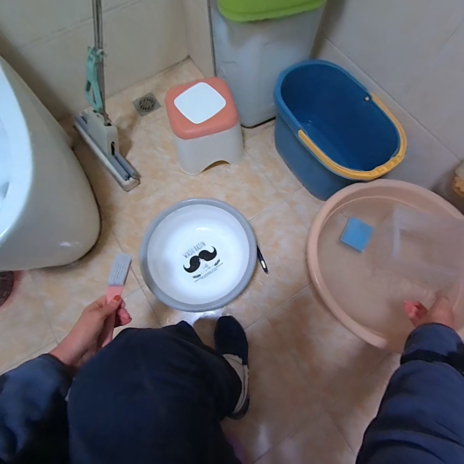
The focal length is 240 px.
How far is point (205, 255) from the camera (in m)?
0.711
